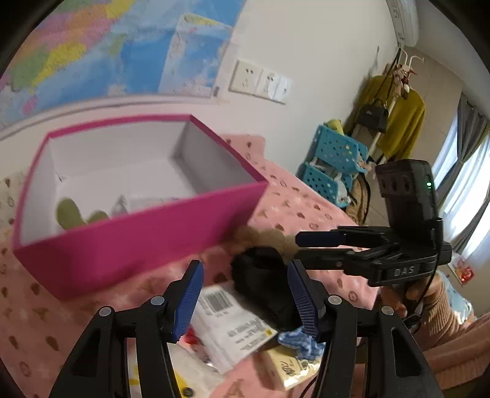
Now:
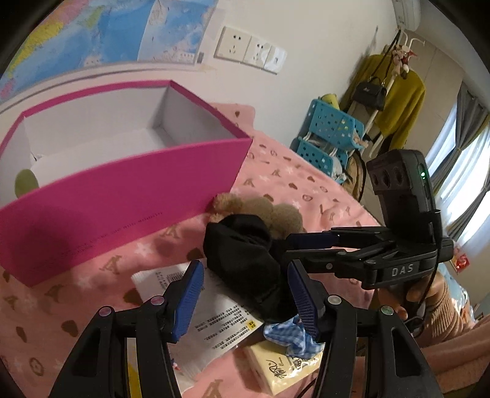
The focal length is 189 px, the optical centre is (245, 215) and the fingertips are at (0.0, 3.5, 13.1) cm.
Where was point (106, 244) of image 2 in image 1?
[143, 268]
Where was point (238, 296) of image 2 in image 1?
[258, 310]
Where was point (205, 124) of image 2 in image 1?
[223, 160]
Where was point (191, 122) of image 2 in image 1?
[211, 158]
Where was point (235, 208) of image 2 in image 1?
[252, 239]
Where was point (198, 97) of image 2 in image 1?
[216, 134]
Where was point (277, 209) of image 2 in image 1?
[288, 239]
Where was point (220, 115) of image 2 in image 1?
[238, 155]
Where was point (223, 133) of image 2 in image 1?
[242, 173]
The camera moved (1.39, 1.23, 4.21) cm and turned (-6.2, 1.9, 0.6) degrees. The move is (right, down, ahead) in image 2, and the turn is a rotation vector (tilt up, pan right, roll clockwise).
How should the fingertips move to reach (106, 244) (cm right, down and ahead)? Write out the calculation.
Same point in image 1: (143, 268)
Lens distortion: too large to triangulate
Estimated depth ≈ 14.7 cm
Right of the camera ≈ -13.7 cm
Down from the camera ≈ 2.9 cm
Offset = (right, down, depth) - fingertips = (-13.7, 2.9, 14.7) - (0.0, 3.5, 13.1) = (-13.7, -0.6, 1.6) cm
Would closing now pinch that exact spot? no
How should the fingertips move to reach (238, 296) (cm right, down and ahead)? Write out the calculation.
Same point in image 1: (258, 310)
Lens distortion: too large to triangulate
Estimated depth ≈ 14.8 cm
Right of the camera ≈ -0.6 cm
Down from the camera ≈ 6.7 cm
Offset = (right, down, depth) - fingertips = (-0.6, 6.7, 14.8) - (0.0, 3.5, 13.1) = (-0.6, 3.2, 1.7) cm
Would closing now pinch that exact spot? no
